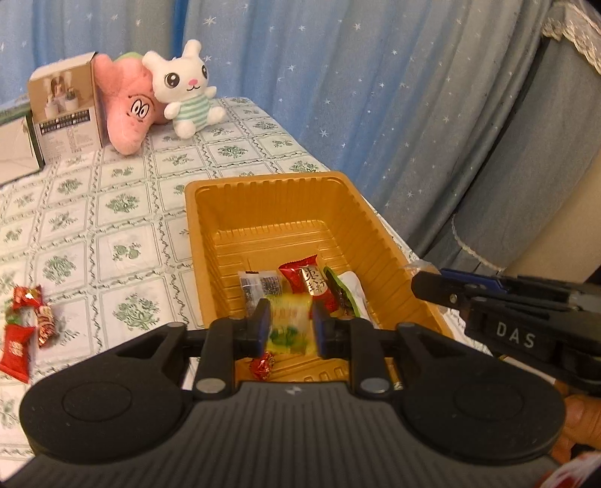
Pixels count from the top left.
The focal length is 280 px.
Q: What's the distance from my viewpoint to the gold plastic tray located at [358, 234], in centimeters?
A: 35 centimeters.
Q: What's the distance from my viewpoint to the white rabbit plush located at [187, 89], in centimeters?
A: 44 centimeters.
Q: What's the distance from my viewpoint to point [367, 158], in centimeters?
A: 108 centimeters.
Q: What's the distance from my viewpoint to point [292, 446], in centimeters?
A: 4 centimeters.
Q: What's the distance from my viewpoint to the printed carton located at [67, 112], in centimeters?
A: 35 centimeters.
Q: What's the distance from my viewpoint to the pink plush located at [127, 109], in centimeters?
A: 42 centimeters.
